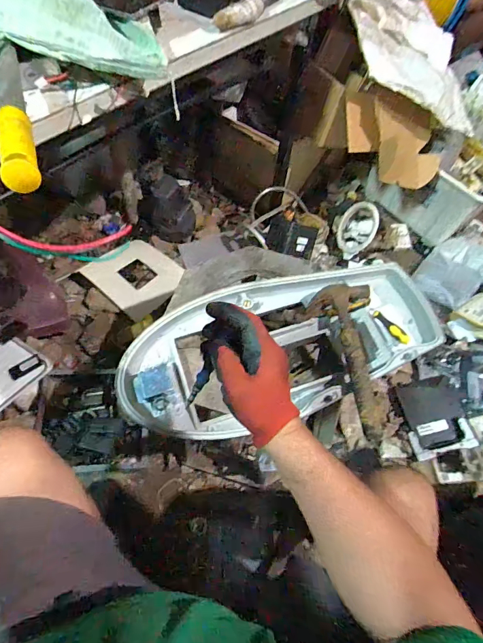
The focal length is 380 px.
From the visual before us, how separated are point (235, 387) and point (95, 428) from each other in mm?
628

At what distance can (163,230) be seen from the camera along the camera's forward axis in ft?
4.241

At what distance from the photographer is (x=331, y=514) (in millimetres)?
377

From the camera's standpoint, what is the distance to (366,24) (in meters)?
1.059

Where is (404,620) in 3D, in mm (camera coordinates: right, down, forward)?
(147, 270, 331)

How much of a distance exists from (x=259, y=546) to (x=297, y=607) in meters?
0.175

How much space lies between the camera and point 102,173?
1.351 metres

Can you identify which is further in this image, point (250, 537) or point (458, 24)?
point (458, 24)

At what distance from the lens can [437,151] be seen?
120.9 cm

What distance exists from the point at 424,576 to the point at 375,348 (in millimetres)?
399

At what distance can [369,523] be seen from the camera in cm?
37.6

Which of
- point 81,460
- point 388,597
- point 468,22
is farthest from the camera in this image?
point 468,22

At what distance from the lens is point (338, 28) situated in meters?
1.052

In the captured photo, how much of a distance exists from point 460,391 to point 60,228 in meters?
1.356

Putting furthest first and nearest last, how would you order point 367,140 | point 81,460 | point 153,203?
1. point 153,203
2. point 367,140
3. point 81,460

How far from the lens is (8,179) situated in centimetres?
32.3

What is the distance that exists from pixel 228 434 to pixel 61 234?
104.6 cm

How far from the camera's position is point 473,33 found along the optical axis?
156.9cm

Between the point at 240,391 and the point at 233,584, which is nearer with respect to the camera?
the point at 240,391

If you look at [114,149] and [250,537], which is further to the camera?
[114,149]

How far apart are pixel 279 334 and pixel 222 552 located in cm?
57.0

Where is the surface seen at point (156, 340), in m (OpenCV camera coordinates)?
(-0.159, 0.037, 0.720)

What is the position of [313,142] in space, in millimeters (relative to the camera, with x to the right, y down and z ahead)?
(212, -521, 1139)
